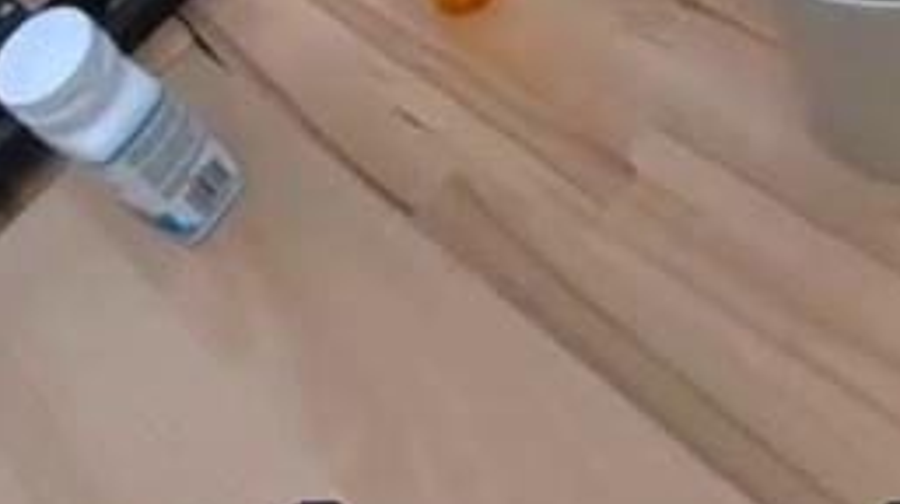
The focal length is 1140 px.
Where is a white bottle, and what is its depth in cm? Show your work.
Position in the image: (92, 103)
Endpoints: (13, 32), (219, 216)
Span in pixels = √((219 - 13)² + (216 - 32)²) = 276 px
Physical span ≈ 9.1 cm
Distance from the camera = focal length · physical span / span in pixels = 1140 · 9.1 / 276 = 37.6 cm
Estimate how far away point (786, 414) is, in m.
0.477
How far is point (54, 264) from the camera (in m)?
0.441
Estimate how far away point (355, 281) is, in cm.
39.0
